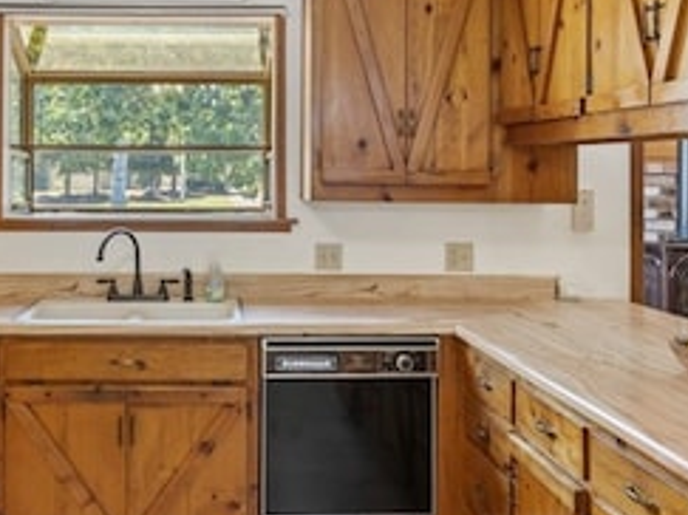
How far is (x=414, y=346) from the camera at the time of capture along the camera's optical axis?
125 inches

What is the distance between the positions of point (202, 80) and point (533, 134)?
1.44 meters

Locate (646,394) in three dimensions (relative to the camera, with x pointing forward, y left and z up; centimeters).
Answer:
(227, -73, -32)

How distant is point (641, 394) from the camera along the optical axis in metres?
2.27

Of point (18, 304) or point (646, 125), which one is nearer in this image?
point (646, 125)

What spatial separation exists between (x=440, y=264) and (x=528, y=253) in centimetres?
37

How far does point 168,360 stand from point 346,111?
1.23 metres

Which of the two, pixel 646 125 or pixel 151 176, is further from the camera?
pixel 151 176

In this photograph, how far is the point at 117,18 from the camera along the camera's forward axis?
3.51 metres

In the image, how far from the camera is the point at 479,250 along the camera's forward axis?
377 cm

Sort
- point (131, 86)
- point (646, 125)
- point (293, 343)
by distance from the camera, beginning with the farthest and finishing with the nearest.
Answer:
point (131, 86) → point (293, 343) → point (646, 125)

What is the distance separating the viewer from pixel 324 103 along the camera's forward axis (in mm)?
3397

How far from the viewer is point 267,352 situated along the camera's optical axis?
309 cm

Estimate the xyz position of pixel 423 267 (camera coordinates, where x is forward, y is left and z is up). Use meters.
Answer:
(3.74, -0.32, -0.03)

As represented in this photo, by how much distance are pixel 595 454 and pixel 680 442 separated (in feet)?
1.17

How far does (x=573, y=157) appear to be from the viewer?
3.62 meters

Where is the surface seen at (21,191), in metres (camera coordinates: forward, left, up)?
(3.58, 1.46, 0.30)

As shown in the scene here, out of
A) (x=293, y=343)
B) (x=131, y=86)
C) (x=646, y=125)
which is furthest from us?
(x=131, y=86)

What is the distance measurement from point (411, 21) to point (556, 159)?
0.83 m

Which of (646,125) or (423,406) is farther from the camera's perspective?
(423,406)

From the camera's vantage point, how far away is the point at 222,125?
3.76 meters

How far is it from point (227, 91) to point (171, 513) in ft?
5.93

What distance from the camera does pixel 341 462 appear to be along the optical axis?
3.19m
